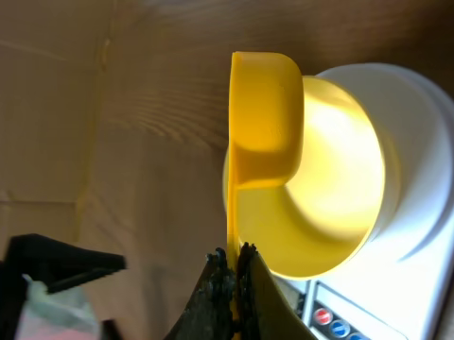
Measured along the approach axis, the fingertips are short of the scoop at (265, 88) by 3.7 centimeters.
To bring the tool in line with the scoop at (265, 88), nudge it right.
